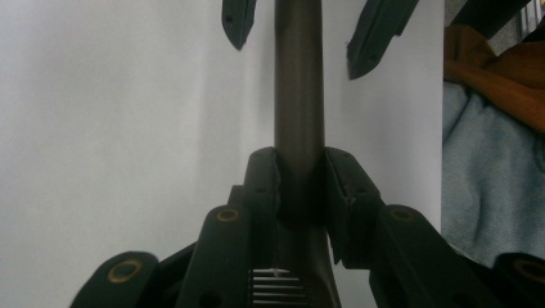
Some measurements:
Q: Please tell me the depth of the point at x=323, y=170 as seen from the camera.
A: 8.8 cm.
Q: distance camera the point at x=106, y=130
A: Looks like 15.0 cm.
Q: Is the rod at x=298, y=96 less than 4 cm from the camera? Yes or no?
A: no
